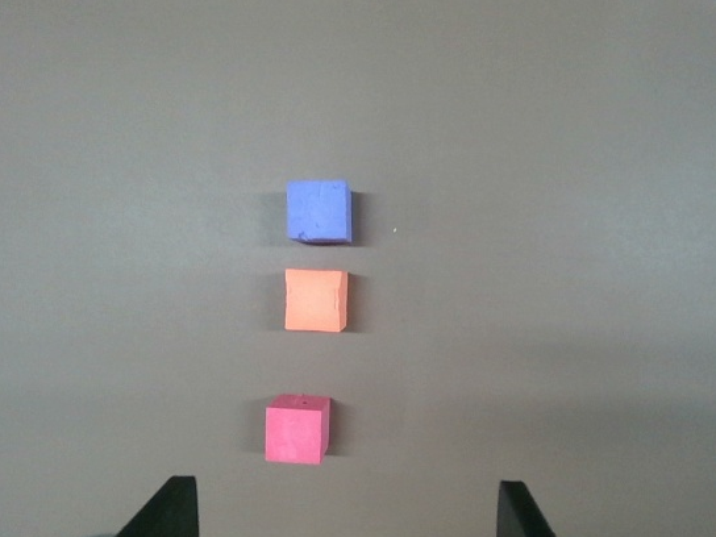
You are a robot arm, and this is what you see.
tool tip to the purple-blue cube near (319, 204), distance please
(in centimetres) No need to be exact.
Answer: Distance is 40 centimetres.
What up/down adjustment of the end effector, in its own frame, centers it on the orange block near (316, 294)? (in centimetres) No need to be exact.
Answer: The up/down move of the end effector in its own frame that lines it up with the orange block near (316, 294) is 5 centimetres up.
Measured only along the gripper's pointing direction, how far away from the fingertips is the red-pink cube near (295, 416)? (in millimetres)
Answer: Still 374 millimetres.
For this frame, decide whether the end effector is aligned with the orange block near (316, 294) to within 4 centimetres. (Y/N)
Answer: N
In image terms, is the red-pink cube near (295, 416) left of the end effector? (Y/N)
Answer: Y
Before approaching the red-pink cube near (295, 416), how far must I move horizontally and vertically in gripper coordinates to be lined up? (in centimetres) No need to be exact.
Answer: Go 8 centimetres to the left and 8 centimetres down.
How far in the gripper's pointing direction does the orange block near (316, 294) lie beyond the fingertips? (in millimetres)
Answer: 372 millimetres from the fingertips.
